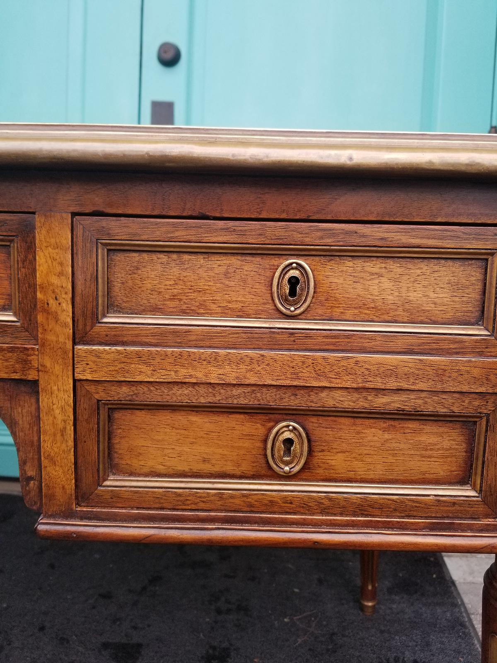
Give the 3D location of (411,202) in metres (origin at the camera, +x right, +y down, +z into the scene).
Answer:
(0.15, -0.12, 0.43)

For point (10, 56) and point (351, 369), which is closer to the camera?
point (351, 369)

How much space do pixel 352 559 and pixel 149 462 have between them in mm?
716

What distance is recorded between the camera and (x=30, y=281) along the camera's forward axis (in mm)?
451

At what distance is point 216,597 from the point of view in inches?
33.4

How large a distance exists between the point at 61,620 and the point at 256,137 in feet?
2.70

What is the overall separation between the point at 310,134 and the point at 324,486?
1.20ft

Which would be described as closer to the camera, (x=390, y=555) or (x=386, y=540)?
(x=386, y=540)

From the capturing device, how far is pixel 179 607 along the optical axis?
81 cm

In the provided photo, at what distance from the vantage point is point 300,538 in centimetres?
46

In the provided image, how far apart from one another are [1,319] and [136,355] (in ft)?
0.47

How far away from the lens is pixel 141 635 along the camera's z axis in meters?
0.75

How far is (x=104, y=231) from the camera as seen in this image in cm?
44

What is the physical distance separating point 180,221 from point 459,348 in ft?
0.97

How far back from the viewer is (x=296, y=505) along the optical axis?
0.47 m

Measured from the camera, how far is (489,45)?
3.10 ft

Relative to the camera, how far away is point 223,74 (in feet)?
3.21

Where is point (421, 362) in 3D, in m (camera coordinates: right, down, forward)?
(0.17, 0.03, 0.44)

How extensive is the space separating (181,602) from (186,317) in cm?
63

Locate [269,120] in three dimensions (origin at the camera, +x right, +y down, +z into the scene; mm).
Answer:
(44, -448, 976)

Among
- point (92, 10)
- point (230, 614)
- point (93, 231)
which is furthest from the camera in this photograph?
point (92, 10)

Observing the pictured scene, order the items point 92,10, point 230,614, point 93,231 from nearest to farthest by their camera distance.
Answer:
point 93,231 → point 230,614 → point 92,10

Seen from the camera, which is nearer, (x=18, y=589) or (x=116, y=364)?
(x=116, y=364)
